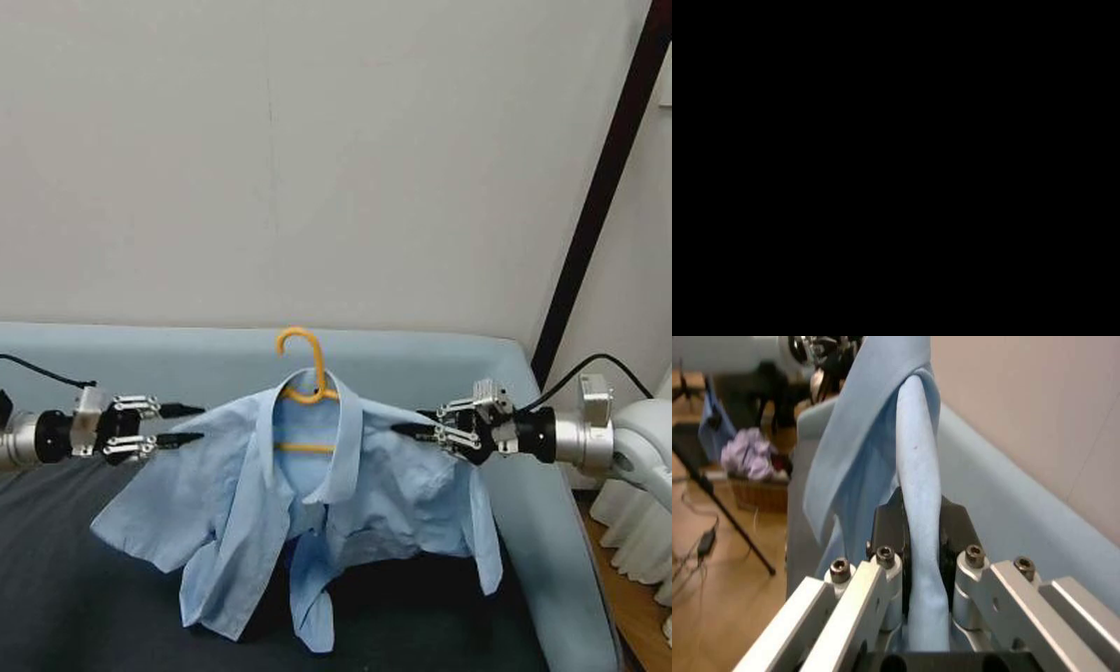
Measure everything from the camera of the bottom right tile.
I'd like the distance from the camera to point (x=908, y=490).
(A) 11.6 cm (B) 7.5 cm (C) 4.9 cm (D) 3.2 cm
A
Tell me the distance from the camera to the cloth at (x=917, y=476).
(A) 11.7 cm (B) 2.8 cm (C) 5.7 cm
A
Is point (x=901, y=506) less than 6.5 cm away from where the picture was taken?
(A) Yes (B) No
B
distance from camera to point (x=997, y=556)?
(A) 32.6 cm (B) 69.4 cm
B
Depth to point (x=994, y=550), please.
(A) 133.5 cm (B) 71.0 cm
B
Can you tell if point (x=912, y=436) is more than 7 cm away from the camera?
(A) Yes (B) No
A
Tell me the distance from the camera to point (x=906, y=461).
(A) 7.1 cm (B) 12.0 cm (C) 20.4 cm
B
